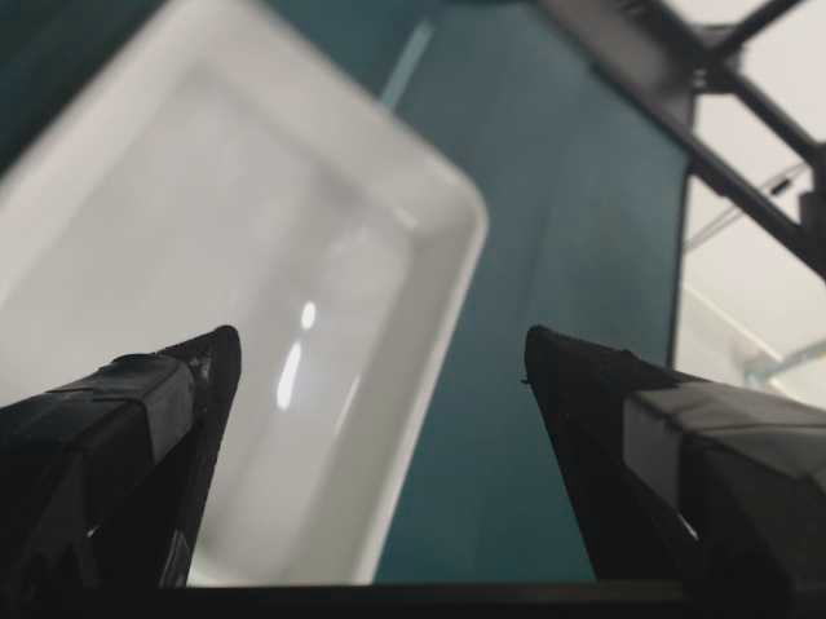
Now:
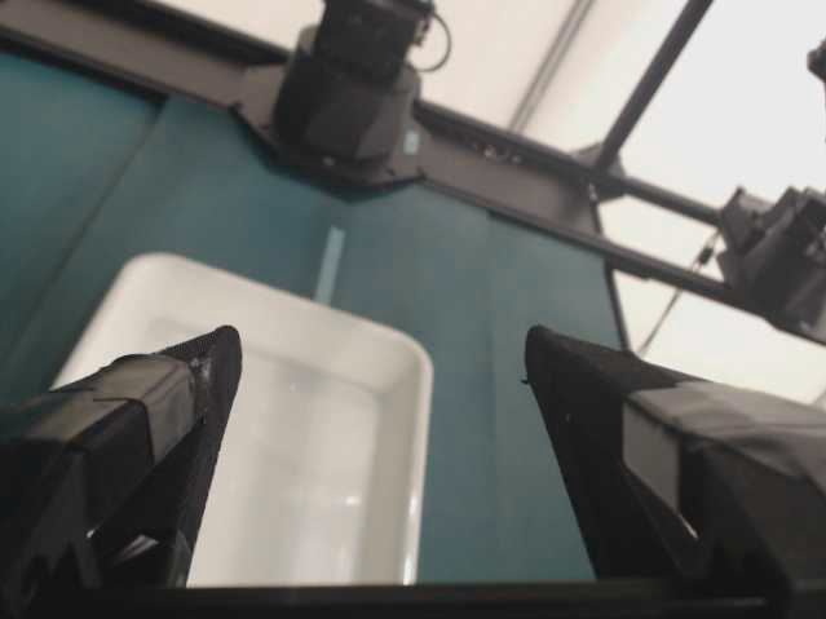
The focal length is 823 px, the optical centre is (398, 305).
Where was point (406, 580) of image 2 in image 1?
[394, 465]
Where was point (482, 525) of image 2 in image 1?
[480, 415]
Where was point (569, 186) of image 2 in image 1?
[676, 62]
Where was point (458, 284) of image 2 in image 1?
[533, 137]
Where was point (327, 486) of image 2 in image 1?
[334, 325]
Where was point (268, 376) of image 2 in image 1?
[303, 177]
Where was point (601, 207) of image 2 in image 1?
[702, 98]
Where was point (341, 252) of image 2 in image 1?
[421, 56]
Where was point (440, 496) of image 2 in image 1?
[446, 371]
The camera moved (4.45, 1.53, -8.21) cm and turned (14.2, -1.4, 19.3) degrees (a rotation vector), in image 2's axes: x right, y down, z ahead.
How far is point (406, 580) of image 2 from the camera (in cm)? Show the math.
In image 1: (394, 465)
Lens distortion: small
Without the rotation = (394, 465) rotated by (-14.2, 1.4, -19.3) degrees = (508, 676)
Shift in x = 508 − 406 = 102 px
Pixels from centre = 508 − 398 = 110 px
Depth = (focal length × move right − pixels from centre × move ahead) ÷ shift = (823 × 4.45 − 110 × (-8.21)) ÷ 102 = (3662.35 − (-903.1)) ÷ 102 = 4565.45 ÷ 102 = 44.8 cm
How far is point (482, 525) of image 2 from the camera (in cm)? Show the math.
In image 1: (480, 415)
Lens distortion: small
Without the rotation = (480, 415) rotated by (-14.2, 1.4, -19.3) degrees = (575, 591)
Shift in x = 575 − 482 = 93 px
Pixels from centre = 575 − 398 = 177 px
Depth = (focal length × move right − pixels from centre × move ahead) ÷ shift = (823 × 4.45 − 177 × (-8.21)) ÷ 93 = (3662.35 − (-1453.17)) ÷ 93 = 5115.52 ÷ 93 = 55.0 cm
